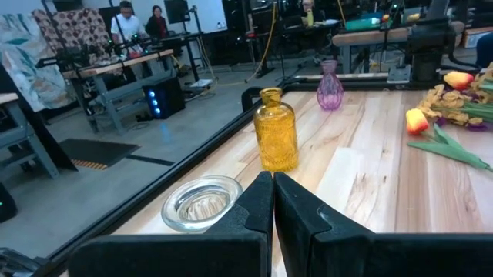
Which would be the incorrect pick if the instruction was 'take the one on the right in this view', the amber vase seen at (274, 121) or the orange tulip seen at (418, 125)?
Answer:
The amber vase
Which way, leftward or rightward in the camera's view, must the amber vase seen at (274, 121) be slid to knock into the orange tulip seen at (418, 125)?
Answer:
Rightward
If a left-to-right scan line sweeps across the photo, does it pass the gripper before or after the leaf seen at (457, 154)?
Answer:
Before
